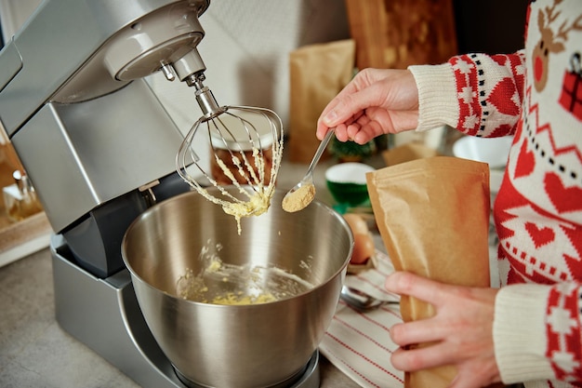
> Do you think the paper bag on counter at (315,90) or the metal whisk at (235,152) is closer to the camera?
That's the metal whisk.
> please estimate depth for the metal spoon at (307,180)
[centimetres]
About 93.7 centimetres from the camera.
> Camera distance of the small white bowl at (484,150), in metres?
Estimated at 1.358 metres.
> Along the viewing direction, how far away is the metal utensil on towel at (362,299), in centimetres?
The metal utensil on towel at (362,299) sits about 103.6 centimetres away.
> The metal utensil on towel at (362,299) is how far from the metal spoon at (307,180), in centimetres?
Just about 18.3 centimetres.
